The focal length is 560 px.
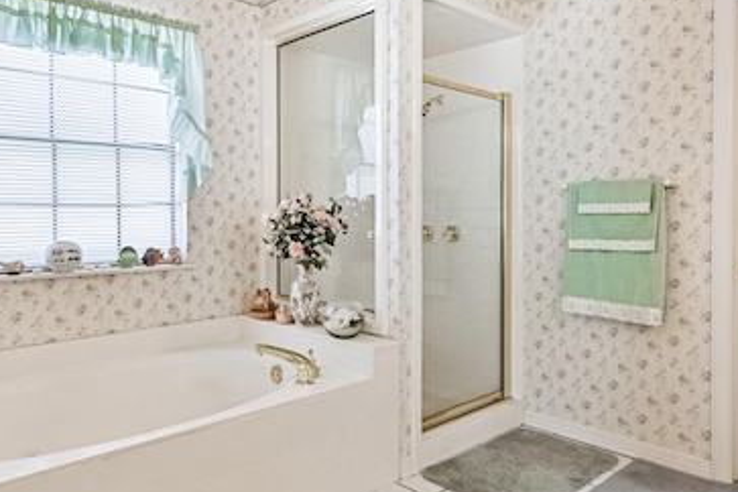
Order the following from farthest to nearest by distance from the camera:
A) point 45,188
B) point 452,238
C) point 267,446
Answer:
point 452,238
point 45,188
point 267,446

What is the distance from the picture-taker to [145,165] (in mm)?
2818

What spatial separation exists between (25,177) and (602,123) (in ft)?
9.17

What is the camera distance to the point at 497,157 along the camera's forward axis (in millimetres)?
3261

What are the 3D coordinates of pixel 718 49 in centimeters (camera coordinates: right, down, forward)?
(151, -87, 253)

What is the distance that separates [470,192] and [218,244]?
144 centimetres

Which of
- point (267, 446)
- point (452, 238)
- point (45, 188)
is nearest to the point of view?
point (267, 446)

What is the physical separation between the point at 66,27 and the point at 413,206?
1.80 metres

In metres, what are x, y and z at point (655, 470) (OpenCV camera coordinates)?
(1.28, 1.01, 2.74)

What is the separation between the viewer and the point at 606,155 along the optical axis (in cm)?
291

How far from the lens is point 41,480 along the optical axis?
153 centimetres

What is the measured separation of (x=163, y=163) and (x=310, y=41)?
1.05 metres

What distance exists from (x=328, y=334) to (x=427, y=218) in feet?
2.50

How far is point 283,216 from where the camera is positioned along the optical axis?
2.81 metres

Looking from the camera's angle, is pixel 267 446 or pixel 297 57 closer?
pixel 267 446

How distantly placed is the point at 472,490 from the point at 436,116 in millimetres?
1756

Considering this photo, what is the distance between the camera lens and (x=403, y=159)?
256 centimetres

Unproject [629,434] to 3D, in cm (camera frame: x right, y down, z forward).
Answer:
(125, 90, 291)

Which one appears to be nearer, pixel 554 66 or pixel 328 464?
pixel 328 464

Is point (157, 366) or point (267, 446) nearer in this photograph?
point (267, 446)

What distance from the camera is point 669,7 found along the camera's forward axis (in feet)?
8.74

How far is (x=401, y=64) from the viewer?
8.22 feet

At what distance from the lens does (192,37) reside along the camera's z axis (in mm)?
2828
